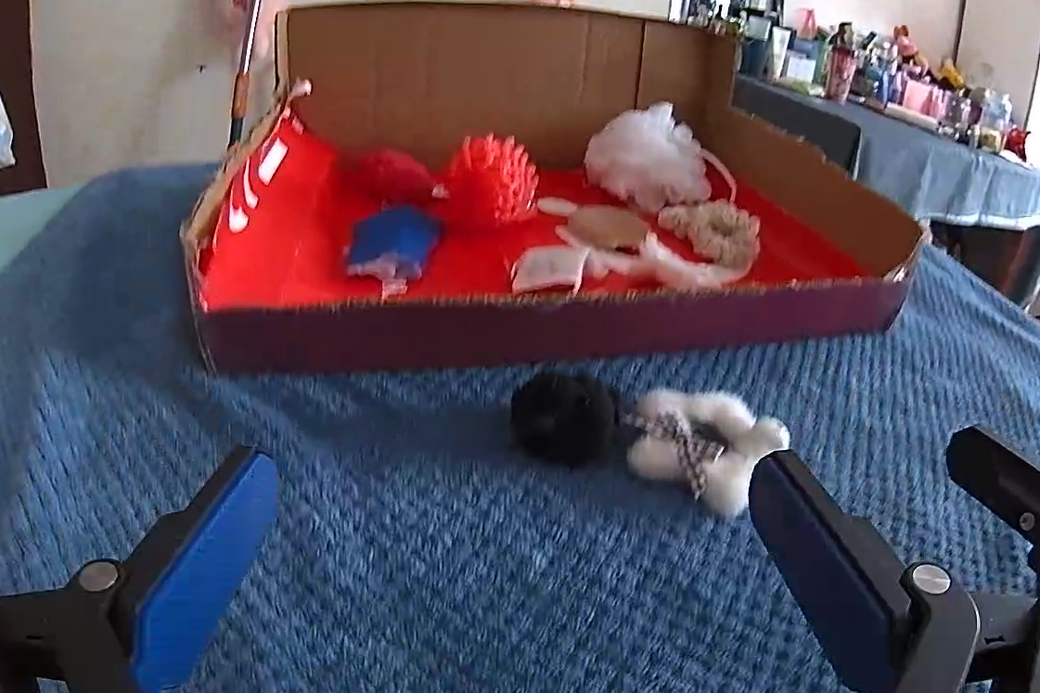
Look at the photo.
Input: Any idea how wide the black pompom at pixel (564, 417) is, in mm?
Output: 36 millimeters
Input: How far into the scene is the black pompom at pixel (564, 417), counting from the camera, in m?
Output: 0.185 meters
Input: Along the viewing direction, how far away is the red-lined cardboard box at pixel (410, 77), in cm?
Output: 40.4 centimeters
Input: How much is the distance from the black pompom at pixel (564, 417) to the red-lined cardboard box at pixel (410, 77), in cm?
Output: 31.1 centimeters
